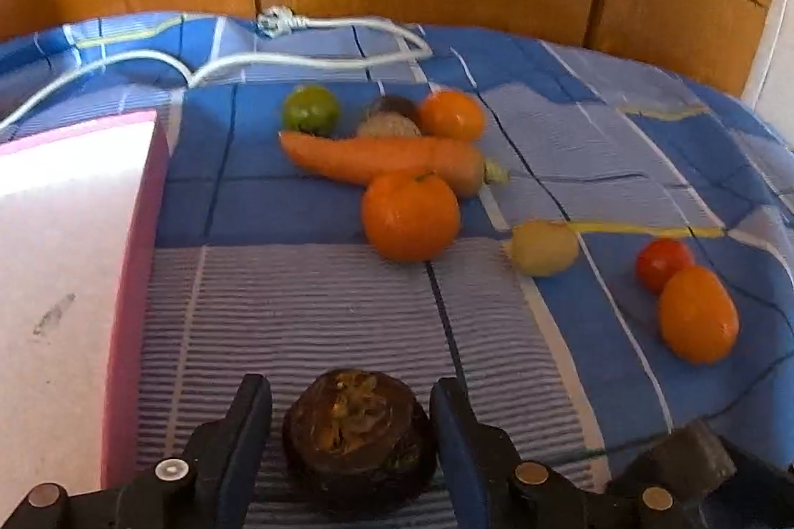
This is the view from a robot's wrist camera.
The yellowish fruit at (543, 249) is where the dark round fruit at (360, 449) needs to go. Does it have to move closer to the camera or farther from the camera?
farther
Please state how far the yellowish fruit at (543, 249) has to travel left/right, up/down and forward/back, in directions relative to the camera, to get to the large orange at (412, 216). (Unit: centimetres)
left: 5.5 cm, up: 1.1 cm, back: 0.4 cm
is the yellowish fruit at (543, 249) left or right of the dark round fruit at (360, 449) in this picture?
right
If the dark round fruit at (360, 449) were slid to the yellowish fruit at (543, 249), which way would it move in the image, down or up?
up
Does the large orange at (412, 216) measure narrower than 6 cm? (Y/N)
Y
